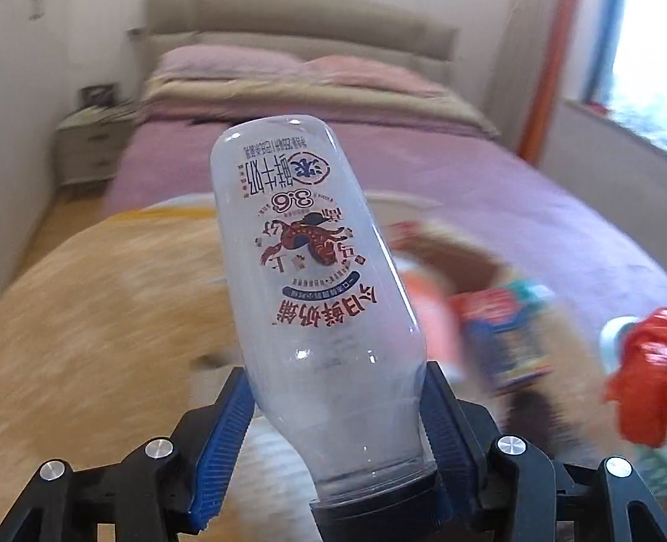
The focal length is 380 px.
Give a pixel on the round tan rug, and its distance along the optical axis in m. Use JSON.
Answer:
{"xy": [78, 328], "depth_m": 0.250}

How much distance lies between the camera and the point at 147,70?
65.65 inches

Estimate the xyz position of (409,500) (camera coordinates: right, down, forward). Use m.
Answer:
(0.022, 0.066, 0.094)

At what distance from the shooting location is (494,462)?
71 millimetres

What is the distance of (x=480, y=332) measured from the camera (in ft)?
0.944

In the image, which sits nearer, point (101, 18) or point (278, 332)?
point (278, 332)

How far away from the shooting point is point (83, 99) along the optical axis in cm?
168.0

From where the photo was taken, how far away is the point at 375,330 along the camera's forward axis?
0.113 metres

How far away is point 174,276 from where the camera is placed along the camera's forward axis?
31.3 cm

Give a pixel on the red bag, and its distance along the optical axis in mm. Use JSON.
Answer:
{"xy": [658, 377], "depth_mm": 138}

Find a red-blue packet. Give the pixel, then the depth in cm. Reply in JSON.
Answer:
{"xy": [504, 340], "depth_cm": 28.3}

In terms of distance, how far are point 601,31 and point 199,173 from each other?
2416 millimetres

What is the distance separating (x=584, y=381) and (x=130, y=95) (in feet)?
7.749

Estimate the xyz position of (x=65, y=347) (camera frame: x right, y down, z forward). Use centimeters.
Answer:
(-20.6, 5.7, 23.4)

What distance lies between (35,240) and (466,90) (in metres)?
2.843

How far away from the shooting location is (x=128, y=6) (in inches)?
58.74

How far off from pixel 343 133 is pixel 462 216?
66.1cm

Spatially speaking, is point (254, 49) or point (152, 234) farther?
point (254, 49)

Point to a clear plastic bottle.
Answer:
(312,303)

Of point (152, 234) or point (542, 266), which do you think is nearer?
point (152, 234)

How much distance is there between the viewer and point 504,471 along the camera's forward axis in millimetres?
68
